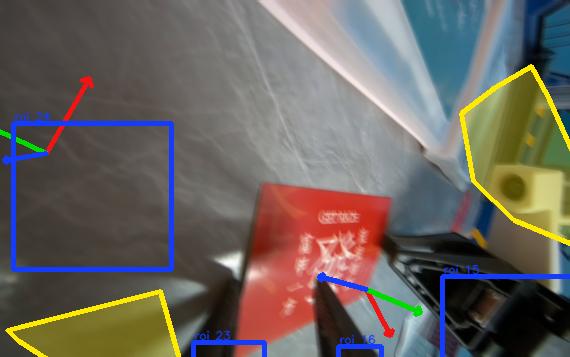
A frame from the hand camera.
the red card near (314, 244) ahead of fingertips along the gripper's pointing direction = 3 cm
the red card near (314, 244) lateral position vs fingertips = right 2 cm
